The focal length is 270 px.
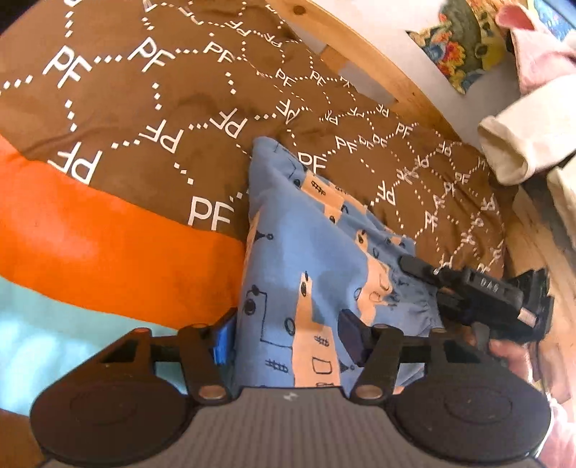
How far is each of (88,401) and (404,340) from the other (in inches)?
4.08

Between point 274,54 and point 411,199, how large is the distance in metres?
0.273

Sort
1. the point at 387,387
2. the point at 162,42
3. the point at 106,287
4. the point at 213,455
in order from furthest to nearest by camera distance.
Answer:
the point at 162,42 → the point at 106,287 → the point at 387,387 → the point at 213,455

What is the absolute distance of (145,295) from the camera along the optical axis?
0.416 ft

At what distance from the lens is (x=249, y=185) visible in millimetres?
194

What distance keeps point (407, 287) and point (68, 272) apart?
0.265 m

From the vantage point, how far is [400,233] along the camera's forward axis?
11.91 inches

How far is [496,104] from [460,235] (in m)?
0.525

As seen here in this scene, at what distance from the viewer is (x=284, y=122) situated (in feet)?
0.853

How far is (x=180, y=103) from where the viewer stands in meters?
0.180

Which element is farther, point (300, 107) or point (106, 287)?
point (300, 107)

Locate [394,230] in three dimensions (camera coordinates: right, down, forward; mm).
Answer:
(118, -22, 293)

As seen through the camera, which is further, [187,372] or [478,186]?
[478,186]

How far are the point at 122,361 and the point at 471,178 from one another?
1.898 ft

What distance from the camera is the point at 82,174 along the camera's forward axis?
120mm

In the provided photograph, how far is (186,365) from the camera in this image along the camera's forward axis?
72mm

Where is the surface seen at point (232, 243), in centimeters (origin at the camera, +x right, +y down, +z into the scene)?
(-4.1, -0.4, 18.1)

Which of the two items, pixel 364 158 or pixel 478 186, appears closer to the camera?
pixel 364 158

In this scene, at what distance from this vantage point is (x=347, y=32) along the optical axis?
1.149 ft

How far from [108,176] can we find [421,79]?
642 mm

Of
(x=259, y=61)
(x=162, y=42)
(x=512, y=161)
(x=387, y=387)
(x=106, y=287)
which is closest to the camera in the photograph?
(x=387, y=387)

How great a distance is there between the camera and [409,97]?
1.485ft

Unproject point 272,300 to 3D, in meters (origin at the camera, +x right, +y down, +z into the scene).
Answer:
(-0.010, 0.026, 0.136)
